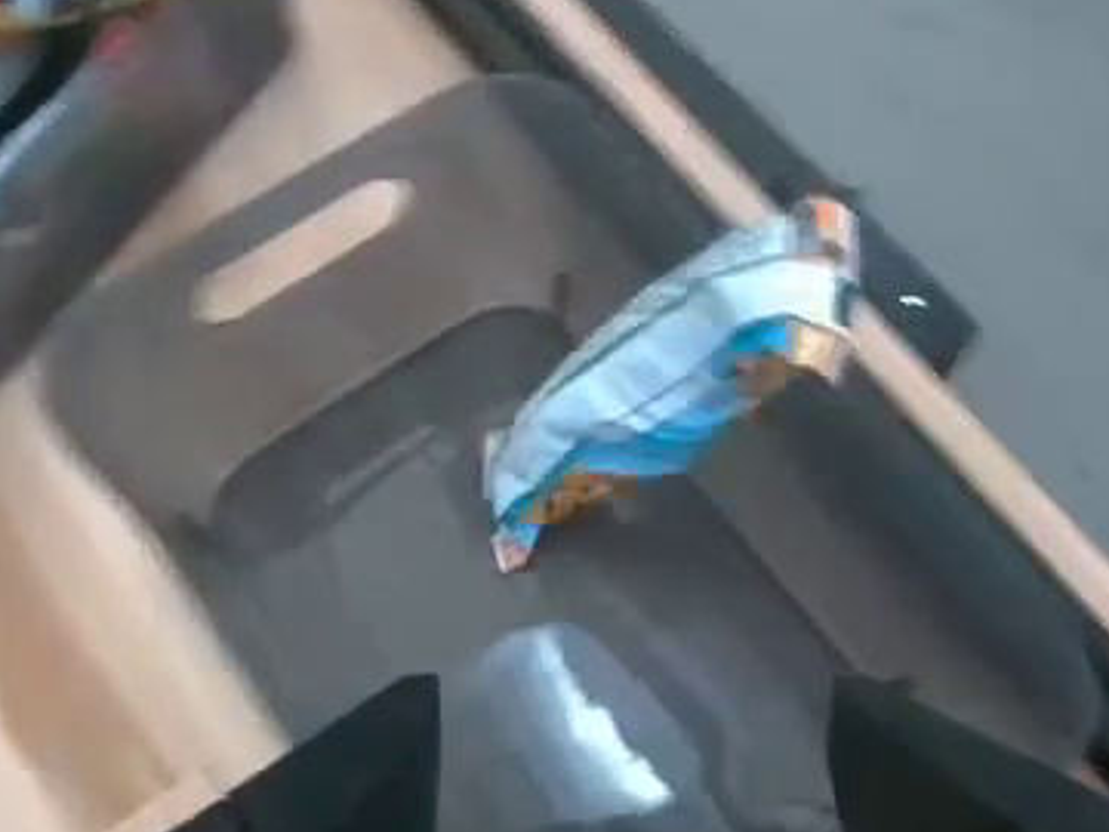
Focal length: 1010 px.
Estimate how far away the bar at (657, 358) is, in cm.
22.1
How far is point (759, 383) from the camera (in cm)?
20.8
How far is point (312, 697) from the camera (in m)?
0.267
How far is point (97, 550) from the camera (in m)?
0.280
